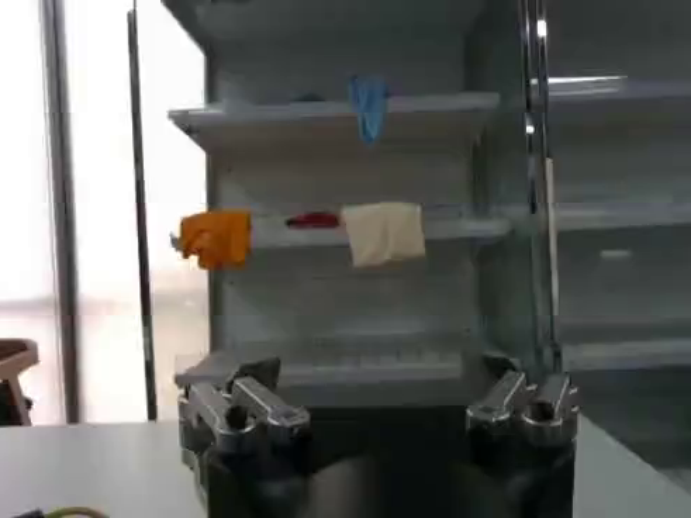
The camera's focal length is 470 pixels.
<question>Looking at this photo, what's the depth of the point at x=338, y=325 (metres)? Number only.</question>
<answer>1.57</answer>
<question>Looking at this photo, what's the depth of the point at x=641, y=344 (metres)? Number only.</question>
<answer>1.25</answer>
<question>Looking at this photo, what's the depth of the point at x=455, y=76 (metres)? Number only.</question>
<answer>1.58</answer>
<question>Looking at this photo, what's the depth of the point at x=322, y=252 (metres)? Number only.</question>
<answer>1.57</answer>
